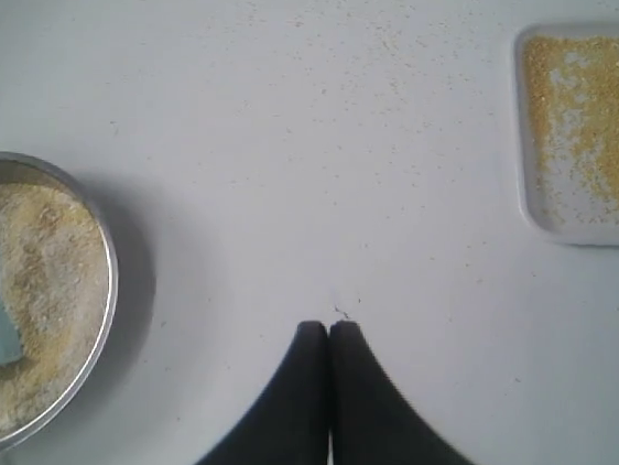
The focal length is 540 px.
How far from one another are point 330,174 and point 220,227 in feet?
0.335

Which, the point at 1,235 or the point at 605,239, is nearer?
the point at 605,239

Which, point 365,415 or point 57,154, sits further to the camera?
point 57,154

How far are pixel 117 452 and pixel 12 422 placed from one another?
79 millimetres

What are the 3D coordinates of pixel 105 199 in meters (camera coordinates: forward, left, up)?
(0.471, 0.175, 0.028)

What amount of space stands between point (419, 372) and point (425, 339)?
0.081ft

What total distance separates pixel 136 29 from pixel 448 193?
33.0cm

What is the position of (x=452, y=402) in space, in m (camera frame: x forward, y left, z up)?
(0.397, -0.103, -0.123)

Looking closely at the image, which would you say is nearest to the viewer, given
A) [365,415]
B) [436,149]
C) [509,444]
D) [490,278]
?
[365,415]

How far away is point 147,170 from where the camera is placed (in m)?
0.474

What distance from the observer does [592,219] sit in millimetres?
418

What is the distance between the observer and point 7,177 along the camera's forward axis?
1.531ft

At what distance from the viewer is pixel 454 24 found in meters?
0.477

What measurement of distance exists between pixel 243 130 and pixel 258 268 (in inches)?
4.89

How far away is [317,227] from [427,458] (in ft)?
1.233

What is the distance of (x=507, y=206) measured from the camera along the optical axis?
0.430 m

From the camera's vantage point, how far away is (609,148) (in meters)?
0.429

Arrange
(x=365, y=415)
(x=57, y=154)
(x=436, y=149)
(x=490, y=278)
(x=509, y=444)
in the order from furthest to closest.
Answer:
1. (x=57, y=154)
2. (x=436, y=149)
3. (x=490, y=278)
4. (x=509, y=444)
5. (x=365, y=415)

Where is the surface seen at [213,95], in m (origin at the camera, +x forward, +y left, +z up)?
(0.487, 0.087, 0.123)

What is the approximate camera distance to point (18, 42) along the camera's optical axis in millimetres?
526

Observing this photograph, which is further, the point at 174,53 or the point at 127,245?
the point at 174,53

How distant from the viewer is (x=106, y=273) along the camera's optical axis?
0.429 meters

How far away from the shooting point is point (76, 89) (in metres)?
0.504
